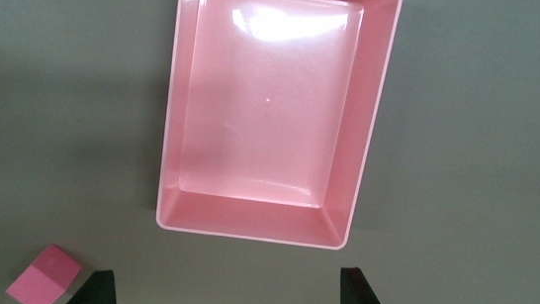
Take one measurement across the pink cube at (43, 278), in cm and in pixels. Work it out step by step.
True size ≈ 6.0 cm
Edges: (30, 266), (61, 295)
Size in the image = √((61 - 30)² + (295 - 266)²) = 42 px
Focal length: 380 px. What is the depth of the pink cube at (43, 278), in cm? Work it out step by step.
Distance from the camera = focal length × true size / size in the image = 380 × 6.0 / 42 = 54.3 cm
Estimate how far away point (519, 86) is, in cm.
54.1
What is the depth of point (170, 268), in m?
0.60
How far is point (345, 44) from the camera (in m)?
0.52
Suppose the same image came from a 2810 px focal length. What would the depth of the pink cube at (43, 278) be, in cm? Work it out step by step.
Distance from the camera = focal length × true size / size in the image = 2810 × 6.0 / 42 = 401.4 cm
